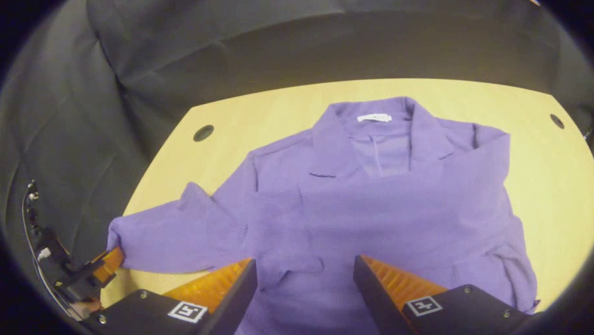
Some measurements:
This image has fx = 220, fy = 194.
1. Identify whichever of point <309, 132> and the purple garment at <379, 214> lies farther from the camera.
point <309, 132>
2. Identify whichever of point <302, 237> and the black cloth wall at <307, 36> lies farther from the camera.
black cloth wall at <307, 36>
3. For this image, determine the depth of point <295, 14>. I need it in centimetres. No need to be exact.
31
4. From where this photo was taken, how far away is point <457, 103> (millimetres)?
299
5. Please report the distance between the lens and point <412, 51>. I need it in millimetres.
323
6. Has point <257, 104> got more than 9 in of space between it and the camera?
yes
